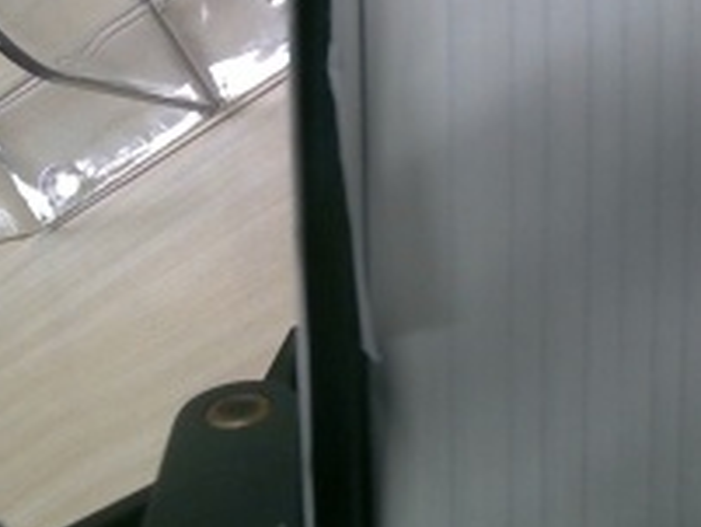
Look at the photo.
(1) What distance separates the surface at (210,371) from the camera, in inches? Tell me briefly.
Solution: Seen from the camera, the surface at (210,371) lies at a depth of 11.2 in.
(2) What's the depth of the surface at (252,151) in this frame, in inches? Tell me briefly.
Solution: The distance between the lens and the surface at (252,151) is 10.7 in.
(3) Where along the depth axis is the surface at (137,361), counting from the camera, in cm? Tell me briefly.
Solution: The estimated depth of the surface at (137,361) from the camera is 28.6 cm.
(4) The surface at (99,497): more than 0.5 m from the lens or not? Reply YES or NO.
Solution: NO
